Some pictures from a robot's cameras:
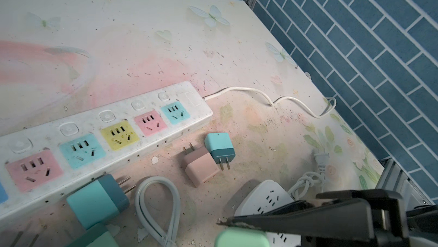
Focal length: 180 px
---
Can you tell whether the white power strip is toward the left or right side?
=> Left
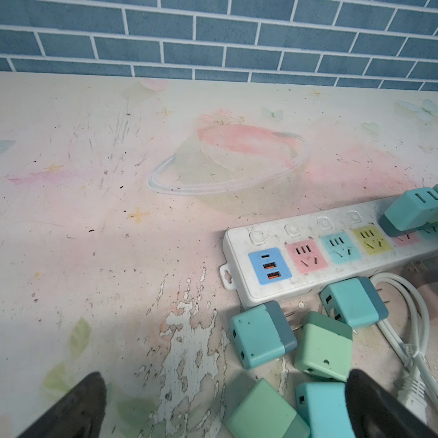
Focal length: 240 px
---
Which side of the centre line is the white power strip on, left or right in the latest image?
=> Right
